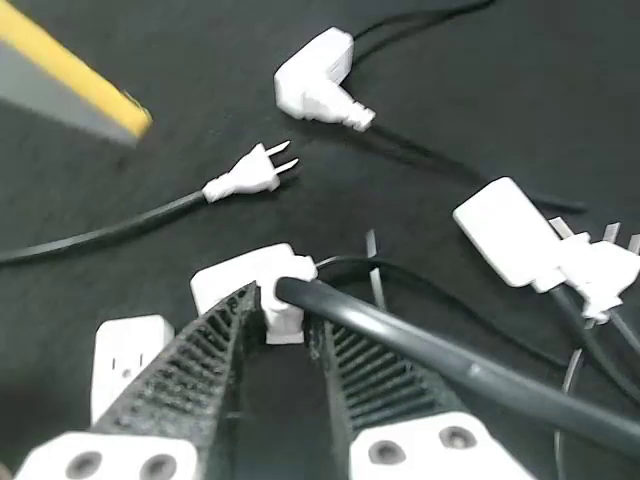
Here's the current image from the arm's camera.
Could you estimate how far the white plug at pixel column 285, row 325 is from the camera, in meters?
0.130 meters
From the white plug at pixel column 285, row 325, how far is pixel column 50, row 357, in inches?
6.0 inches
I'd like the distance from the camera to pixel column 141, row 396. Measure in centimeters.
8.8 centimeters
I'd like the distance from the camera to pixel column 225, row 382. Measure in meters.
0.093 meters
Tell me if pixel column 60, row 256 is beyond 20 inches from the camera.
No
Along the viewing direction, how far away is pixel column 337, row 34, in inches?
10.6 inches
